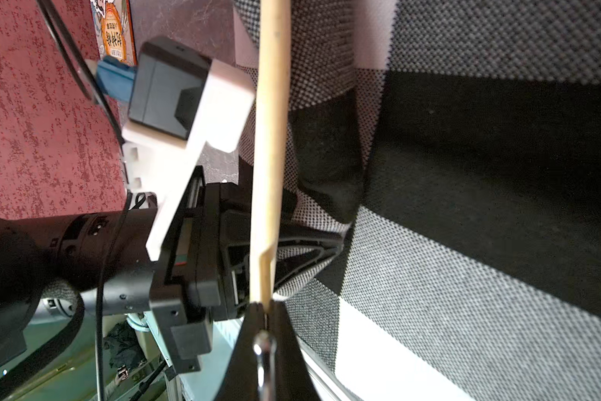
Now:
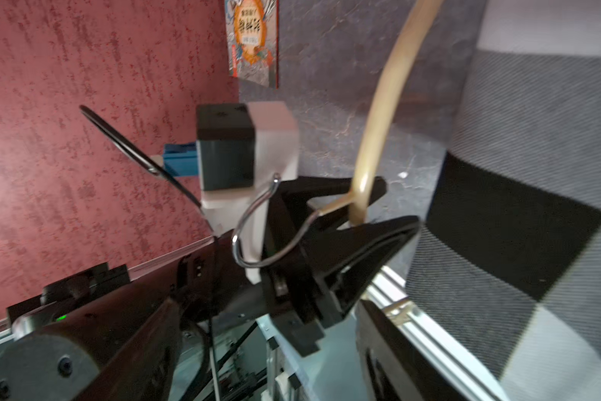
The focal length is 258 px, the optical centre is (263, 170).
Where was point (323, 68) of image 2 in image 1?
hidden
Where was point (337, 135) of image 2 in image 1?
hidden
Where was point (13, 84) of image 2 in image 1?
out of view
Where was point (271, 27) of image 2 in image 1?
[128, 42]
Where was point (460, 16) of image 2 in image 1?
[233, 40]
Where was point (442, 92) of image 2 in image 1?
hidden
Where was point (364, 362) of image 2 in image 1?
on the gripper
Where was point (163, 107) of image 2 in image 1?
[24, 120]
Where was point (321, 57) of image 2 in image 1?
hidden
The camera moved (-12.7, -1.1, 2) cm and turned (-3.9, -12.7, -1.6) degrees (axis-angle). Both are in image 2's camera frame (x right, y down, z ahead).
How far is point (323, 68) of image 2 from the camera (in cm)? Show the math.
Match in image 1: hidden, so can't triangulate
Depth: about 33.8 cm
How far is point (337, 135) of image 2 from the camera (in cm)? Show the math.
Match in image 1: hidden, so can't triangulate
Depth: about 34.5 cm
